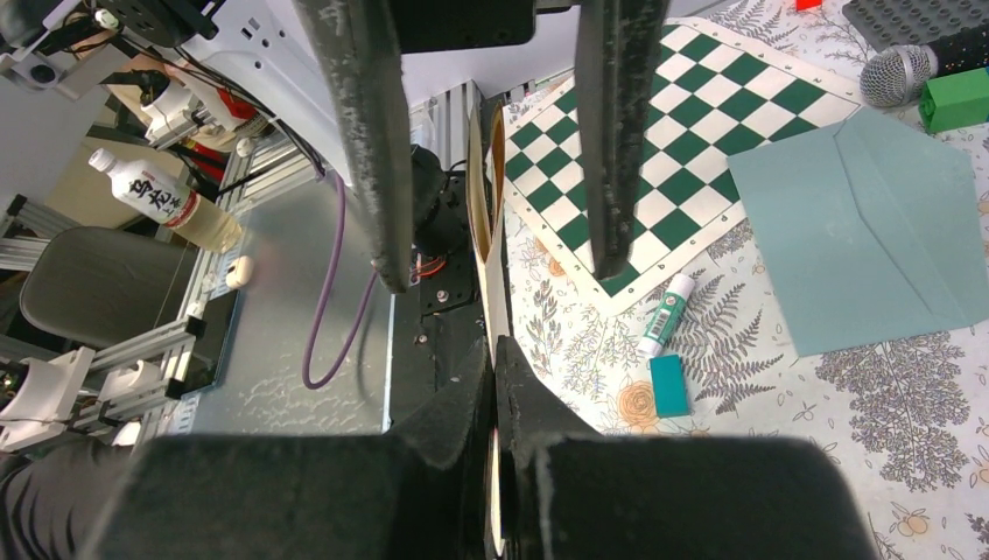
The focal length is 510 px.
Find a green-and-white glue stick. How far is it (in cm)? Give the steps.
Pixel: (664, 321)
Edges: (646, 356), (687, 275)
Size in the image = √((687 - 646)² + (356 - 275)²) = 91 px
Physical size ≈ 8.4 cm
Distance = focal length × physical size / size in the image = 510 × 8.4 / 91 = 47.1 cm
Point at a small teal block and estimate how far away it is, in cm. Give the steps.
Pixel: (664, 366)
Edges: (664, 356), (674, 415)
Size in the image = √((674 - 664)² + (415 - 356)²) = 60 px
Physical size ≈ 5.0 cm
Distance = focal length × physical size / size in the image = 510 × 5.0 / 60 = 42.5 cm
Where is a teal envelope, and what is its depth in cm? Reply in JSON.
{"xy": [856, 191], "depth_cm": 43.6}
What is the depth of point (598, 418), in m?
0.45
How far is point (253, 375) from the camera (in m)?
0.69
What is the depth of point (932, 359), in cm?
35.8
